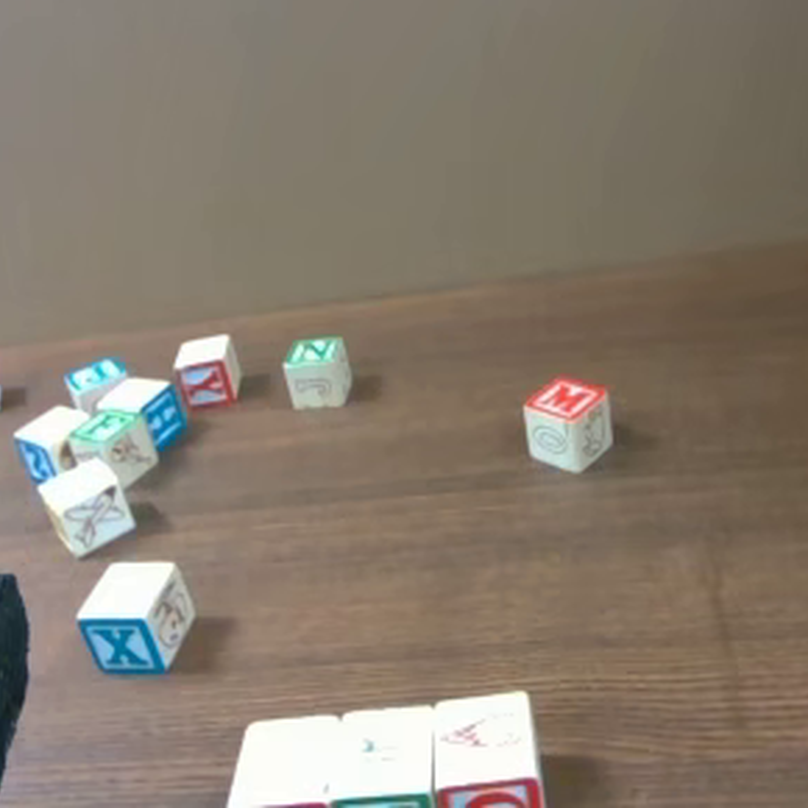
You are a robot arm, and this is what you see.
[request] How wide is the pale cube @ (140, 614) where the fingers would close on it?
[reply] 0.044 meters
